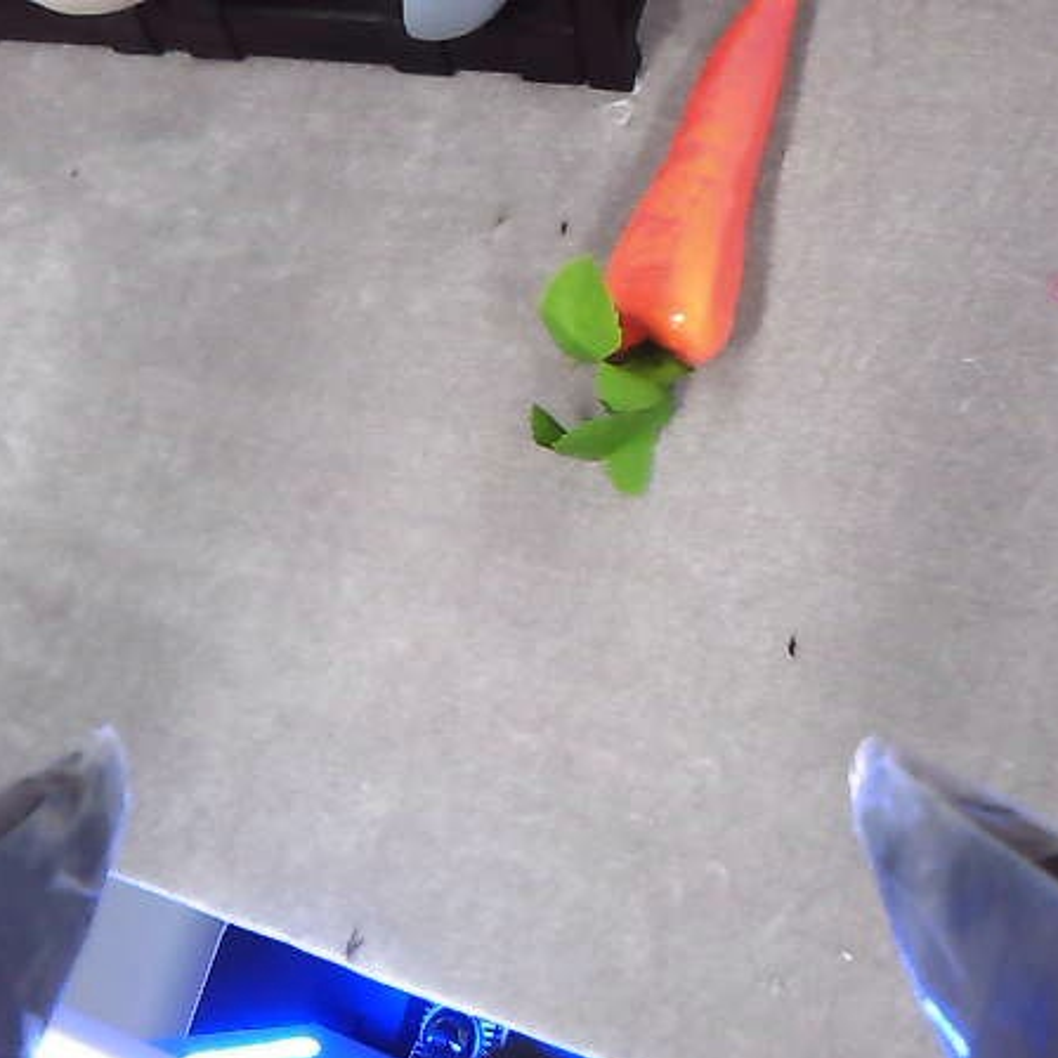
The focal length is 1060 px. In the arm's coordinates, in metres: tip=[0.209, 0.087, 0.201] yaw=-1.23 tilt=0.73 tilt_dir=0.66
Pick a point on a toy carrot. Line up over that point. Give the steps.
Toy carrot: pixel (655, 317)
Spot straight below the gripper: (669, 856)
Error right in the image ≈ 0.006 m
Error up in the image ≈ 0.152 m
Image right, in the arm's axes = (cos(yaw), sin(yaw)) = (cos(-1.23), sin(-1.23)) = (0.334, -0.942)
Image up, in the arm's axes = (-sin(yaw), cos(yaw)) = (0.942, 0.334)
Move = error right × image right + error up × image up = 0.006 × (0.334, -0.942) + 0.152 × (0.942, 0.334) = (0.145, 0.045) m
New position = tip + move = (0.209, 0.087) + (0.145, 0.045) = (0.354, 0.132) m
Distance to move = √(0.145² + 0.045²) = 0.152 m
Lined up to begin with (within 0.02 m)? 0.152 ≥ 0.02, so no
